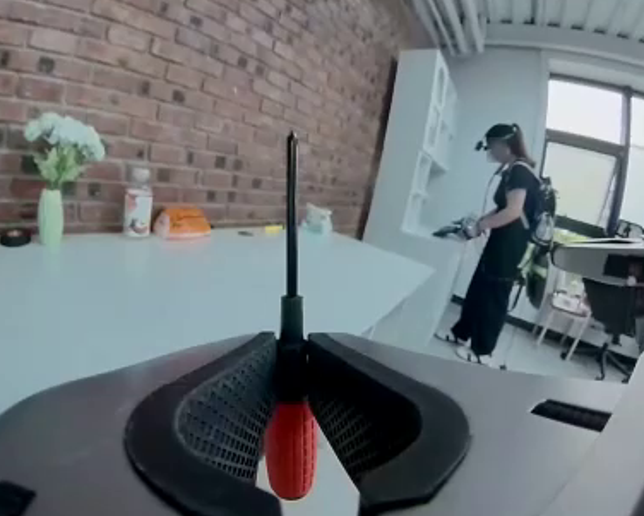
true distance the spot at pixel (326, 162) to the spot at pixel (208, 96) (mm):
697
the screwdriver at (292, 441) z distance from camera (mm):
106
